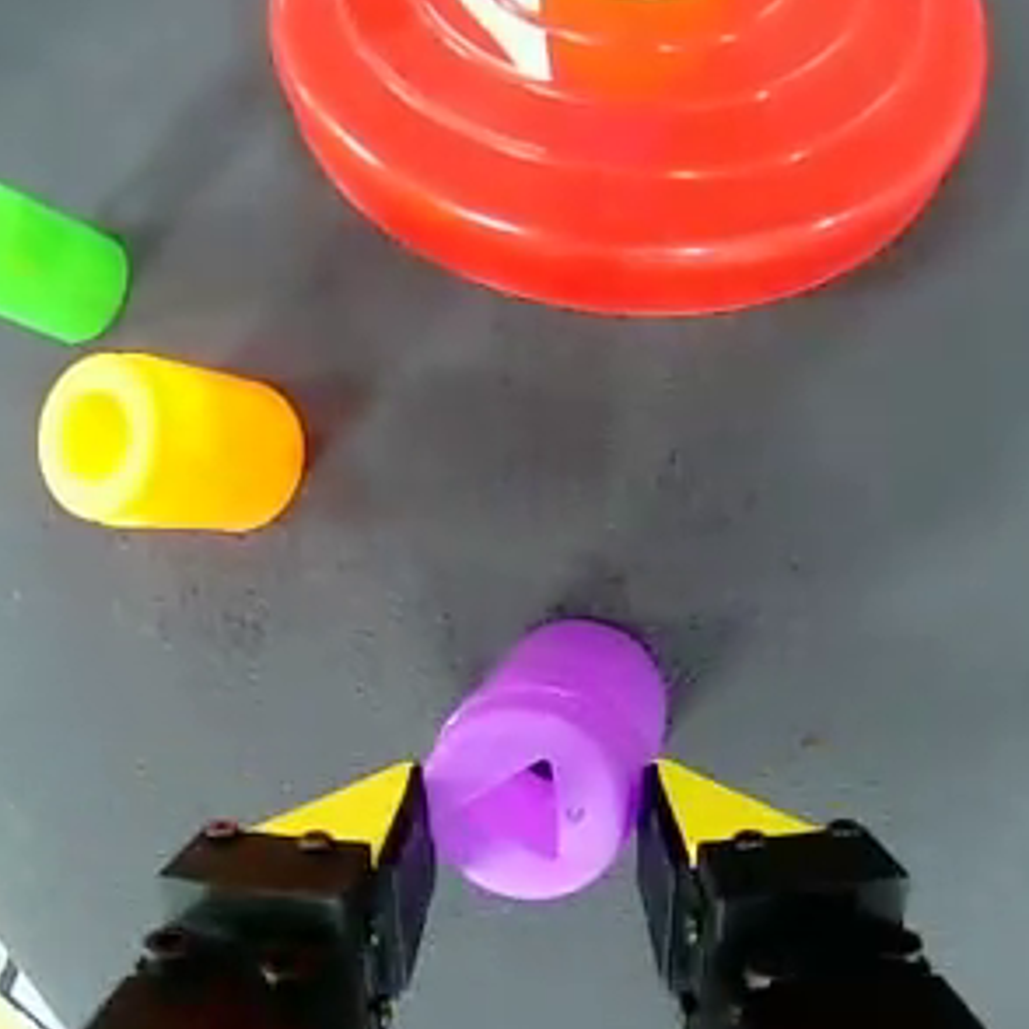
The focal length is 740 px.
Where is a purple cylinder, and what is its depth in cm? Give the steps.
Pixel: (537, 771)
Edges: (455, 711), (640, 804)
Span in the image = sqrt((640 - 455)^2 + (804 - 711)^2) = 207 px
Physical span: about 2.8 cm
Depth = focal length * physical span / span in the image = 740 * 2.8 / 207 = 10.0 cm
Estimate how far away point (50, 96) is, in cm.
15.6
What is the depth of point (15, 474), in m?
0.155
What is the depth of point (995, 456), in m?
0.144
